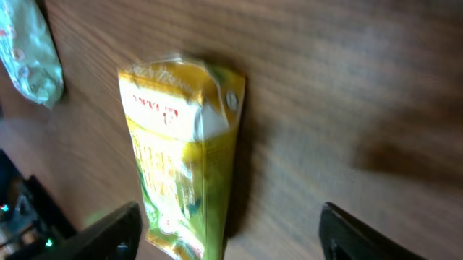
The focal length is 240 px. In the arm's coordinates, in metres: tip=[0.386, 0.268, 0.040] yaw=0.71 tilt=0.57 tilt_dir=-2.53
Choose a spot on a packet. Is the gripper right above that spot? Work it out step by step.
Packet: pixel (182, 93)
Spot straight below the gripper: (274, 164)
Offset right in the picture ≈ -0.029 m
Offset up in the picture ≈ 0.045 m
Picture right, in the arm's axes = (cos(yaw), sin(yaw)) = (cos(0.71), sin(0.71)) = (0.758, 0.652)
Picture up, in the arm's axes = (-sin(yaw), cos(yaw)) = (-0.652, 0.758)
Move = offset right × picture right + offset up × picture up = -0.029 × (0.758, 0.652) + 0.045 × (-0.652, 0.758) = (-0.051, 0.015) m
Goal = tip + move = (0.386, 0.268) + (-0.051, 0.015) = (0.335, 0.283) m
Distance to move = √((-0.051)² + 0.015²) = 0.053 m
Lined up (within 0.02 m)? 0.053 ≥ 0.02, so no
